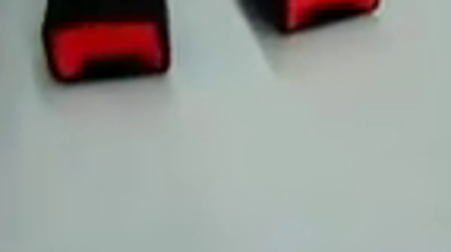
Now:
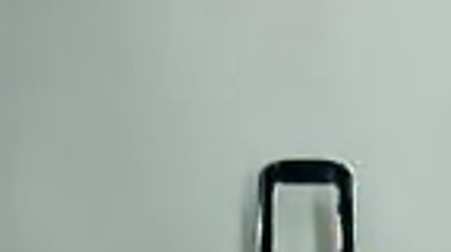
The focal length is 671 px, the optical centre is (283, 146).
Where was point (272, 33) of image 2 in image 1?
[186, 186]
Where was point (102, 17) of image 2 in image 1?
[45, 198]
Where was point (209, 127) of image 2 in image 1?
out of view
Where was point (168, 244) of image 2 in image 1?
out of view
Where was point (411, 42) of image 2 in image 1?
[295, 170]
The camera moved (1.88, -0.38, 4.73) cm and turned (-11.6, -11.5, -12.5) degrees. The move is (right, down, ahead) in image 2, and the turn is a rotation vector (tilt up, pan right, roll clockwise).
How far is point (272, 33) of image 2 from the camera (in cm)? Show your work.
In image 1: (186, 186)
Lens distortion: small
Without the rotation = (186, 186) rotated by (11.6, 11.5, 12.5) degrees = (329, 43)
Shift in x = 329 - 272 = 57 px
Pixels from centre = 329 - 283 = 46 px
Depth = (focal length · move right - pixels from centre · move ahead) / shift = (671 · 1.88 - 46 · 4.73) / 57 = (1261.48 - 217.58) / 57 = 1043.9 / 57 = 18.3 cm
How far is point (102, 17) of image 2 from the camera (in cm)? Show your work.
In image 1: (45, 198)
Lens distortion: too large to triangulate
Depth by eye ≈ 19.4 cm
